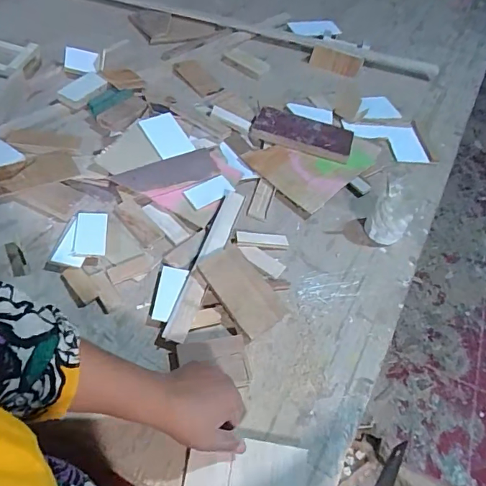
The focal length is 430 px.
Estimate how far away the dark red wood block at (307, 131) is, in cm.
85.5
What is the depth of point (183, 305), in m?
0.598
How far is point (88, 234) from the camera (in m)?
0.641
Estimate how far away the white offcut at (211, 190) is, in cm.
73.2
